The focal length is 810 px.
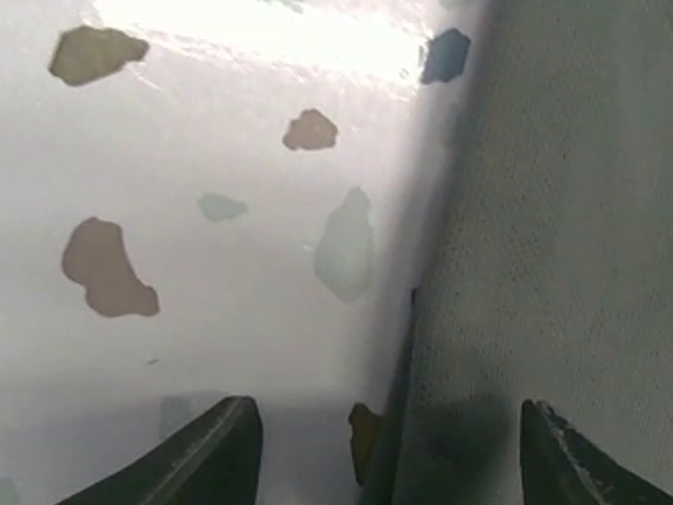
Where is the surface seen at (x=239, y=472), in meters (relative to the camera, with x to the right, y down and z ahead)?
(-0.015, 0.035, 0.131)

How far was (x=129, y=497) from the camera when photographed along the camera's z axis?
3.82 inches

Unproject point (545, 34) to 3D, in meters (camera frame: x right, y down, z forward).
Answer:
(0.043, -0.045, 0.163)

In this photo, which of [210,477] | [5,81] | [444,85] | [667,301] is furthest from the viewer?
[667,301]

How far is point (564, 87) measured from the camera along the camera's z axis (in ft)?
0.543

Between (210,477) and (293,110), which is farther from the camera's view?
(293,110)

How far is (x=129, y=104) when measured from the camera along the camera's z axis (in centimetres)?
13.9

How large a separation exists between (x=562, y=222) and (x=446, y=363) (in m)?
0.040

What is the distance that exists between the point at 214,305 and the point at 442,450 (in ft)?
0.180

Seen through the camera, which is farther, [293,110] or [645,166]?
[645,166]

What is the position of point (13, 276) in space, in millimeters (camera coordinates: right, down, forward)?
(-52, 4, 137)

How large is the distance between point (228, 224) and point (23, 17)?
0.046 metres

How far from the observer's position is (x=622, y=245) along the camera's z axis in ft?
0.574

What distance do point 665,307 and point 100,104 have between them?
128 mm

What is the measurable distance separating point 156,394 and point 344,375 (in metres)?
0.036

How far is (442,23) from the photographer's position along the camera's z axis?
0.511 ft

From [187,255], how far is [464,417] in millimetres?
65

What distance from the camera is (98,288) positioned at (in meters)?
0.142

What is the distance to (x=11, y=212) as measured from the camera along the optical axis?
5.35 inches

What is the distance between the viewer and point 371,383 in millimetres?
162

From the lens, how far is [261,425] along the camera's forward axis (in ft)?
0.502

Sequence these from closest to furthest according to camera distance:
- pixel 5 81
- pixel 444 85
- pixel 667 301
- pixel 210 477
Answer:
1. pixel 210 477
2. pixel 5 81
3. pixel 444 85
4. pixel 667 301

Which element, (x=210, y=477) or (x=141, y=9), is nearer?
(x=210, y=477)
